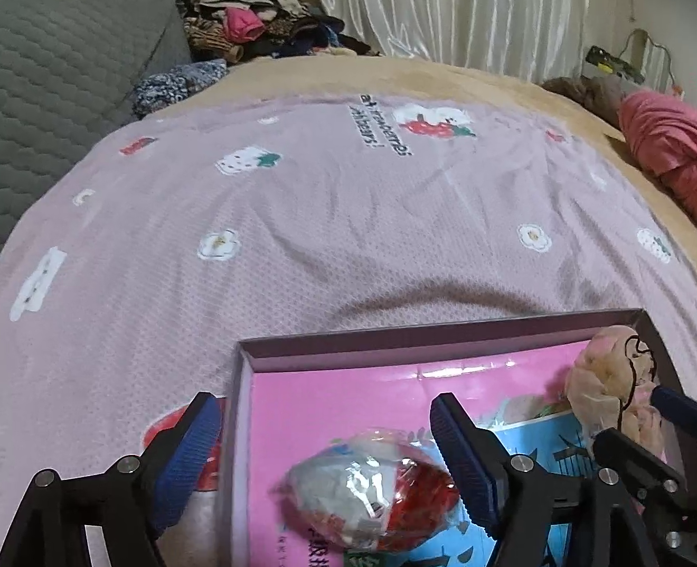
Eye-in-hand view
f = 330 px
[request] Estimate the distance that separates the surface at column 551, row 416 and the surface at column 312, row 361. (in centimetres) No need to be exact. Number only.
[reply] 15
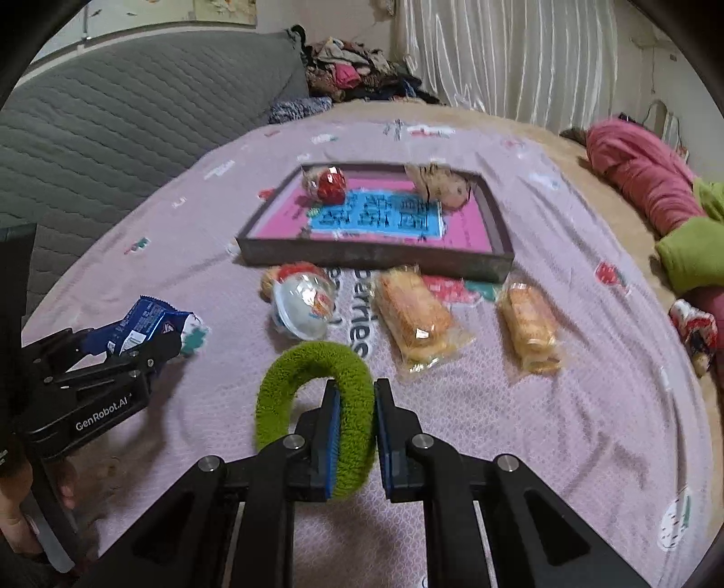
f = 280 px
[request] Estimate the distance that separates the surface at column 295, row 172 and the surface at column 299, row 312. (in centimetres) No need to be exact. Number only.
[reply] 33
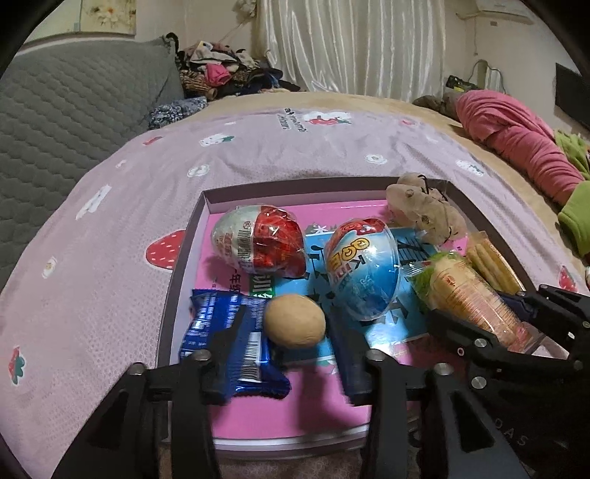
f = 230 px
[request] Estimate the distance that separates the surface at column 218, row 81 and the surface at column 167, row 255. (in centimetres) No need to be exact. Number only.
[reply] 147
